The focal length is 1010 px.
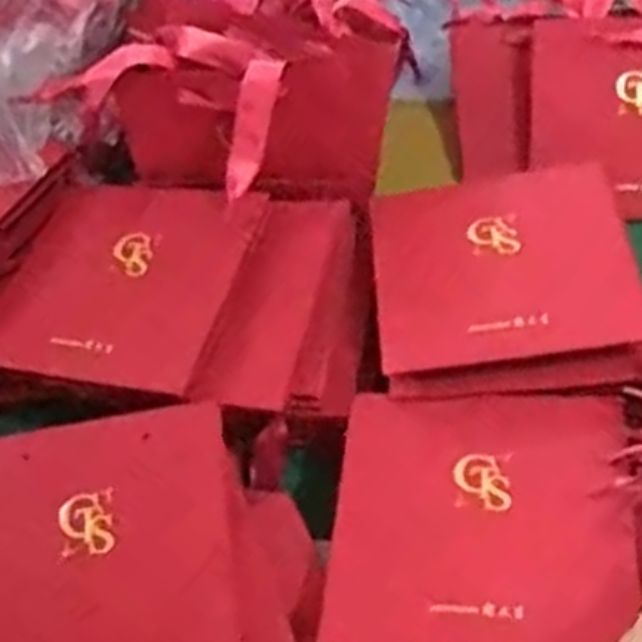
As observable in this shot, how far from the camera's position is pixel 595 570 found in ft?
1.520

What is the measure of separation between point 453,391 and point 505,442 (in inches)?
1.46

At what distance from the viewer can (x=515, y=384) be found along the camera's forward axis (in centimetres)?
51.8

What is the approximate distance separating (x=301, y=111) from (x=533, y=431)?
219 millimetres

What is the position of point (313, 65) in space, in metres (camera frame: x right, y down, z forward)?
(-0.004, -0.146, 0.569)

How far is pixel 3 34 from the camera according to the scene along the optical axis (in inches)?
22.98

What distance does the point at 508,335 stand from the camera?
1.710 feet

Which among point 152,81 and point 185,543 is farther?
point 152,81

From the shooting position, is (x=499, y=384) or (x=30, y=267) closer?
(x=499, y=384)

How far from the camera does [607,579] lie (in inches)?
18.10

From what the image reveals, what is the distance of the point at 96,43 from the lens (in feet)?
1.960

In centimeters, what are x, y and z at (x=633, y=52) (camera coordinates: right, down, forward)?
(20.8, -17.9, 66.0)

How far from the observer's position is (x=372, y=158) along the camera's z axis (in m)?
0.625

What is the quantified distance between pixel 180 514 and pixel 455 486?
0.438 ft

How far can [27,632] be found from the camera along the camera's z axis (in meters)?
0.488

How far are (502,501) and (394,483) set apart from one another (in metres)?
0.052

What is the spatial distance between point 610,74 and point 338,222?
219 millimetres

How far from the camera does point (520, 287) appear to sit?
541mm

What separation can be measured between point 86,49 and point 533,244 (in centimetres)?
28.5

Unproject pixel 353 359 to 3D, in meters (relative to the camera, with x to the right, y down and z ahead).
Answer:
(0.018, 0.020, 0.553)

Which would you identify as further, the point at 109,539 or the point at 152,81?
the point at 152,81
